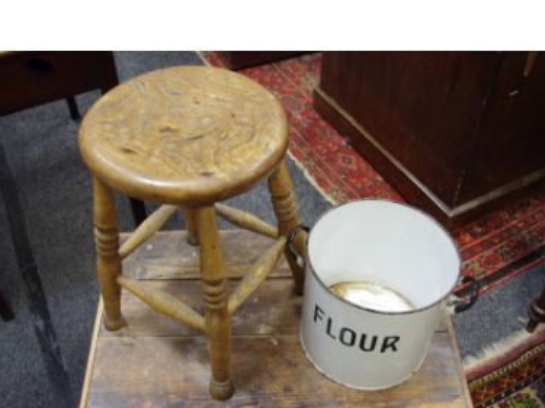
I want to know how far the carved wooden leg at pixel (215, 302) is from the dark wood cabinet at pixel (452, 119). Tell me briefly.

It's about 3.2 feet.

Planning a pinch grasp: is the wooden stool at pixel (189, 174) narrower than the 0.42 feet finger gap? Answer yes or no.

No

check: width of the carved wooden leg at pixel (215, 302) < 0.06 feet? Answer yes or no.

No

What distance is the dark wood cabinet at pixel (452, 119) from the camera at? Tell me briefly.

About 6.8 feet from the camera.

